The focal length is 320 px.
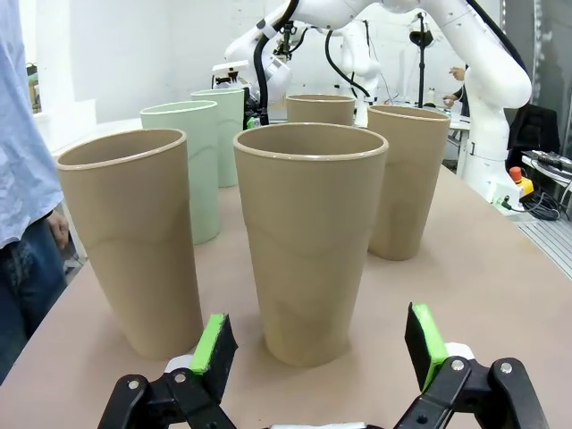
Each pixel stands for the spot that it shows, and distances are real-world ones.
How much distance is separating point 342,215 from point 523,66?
2.442ft

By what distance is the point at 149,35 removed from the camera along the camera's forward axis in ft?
7.636

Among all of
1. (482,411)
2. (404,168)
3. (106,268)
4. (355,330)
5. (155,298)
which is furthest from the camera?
(404,168)

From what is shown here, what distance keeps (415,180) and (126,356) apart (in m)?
0.301

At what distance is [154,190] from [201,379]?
0.353 feet

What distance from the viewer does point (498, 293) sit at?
0.922 ft

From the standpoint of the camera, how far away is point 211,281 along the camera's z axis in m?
0.318

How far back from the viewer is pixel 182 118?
30.1 centimetres

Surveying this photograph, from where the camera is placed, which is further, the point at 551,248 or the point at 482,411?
the point at 551,248

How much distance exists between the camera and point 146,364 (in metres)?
0.219

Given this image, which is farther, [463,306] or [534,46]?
[534,46]

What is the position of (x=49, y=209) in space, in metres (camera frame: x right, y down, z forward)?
(-0.420, -0.018, 0.468)

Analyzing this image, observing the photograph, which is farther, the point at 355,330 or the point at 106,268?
the point at 355,330

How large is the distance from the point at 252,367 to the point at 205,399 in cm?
15.3

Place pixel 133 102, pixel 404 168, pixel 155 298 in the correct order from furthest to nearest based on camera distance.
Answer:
pixel 133 102
pixel 404 168
pixel 155 298

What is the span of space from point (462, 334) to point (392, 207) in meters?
0.141

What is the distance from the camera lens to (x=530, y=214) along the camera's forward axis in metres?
0.739

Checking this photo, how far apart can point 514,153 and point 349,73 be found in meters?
1.570

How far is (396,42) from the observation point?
2.940 meters

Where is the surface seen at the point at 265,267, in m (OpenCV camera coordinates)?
(-0.012, 0.027, 0.183)

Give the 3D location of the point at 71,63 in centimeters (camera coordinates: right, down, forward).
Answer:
(-120.6, -88.0, 137.9)

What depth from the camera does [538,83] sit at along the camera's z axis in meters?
2.555

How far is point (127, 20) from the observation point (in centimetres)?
188.9
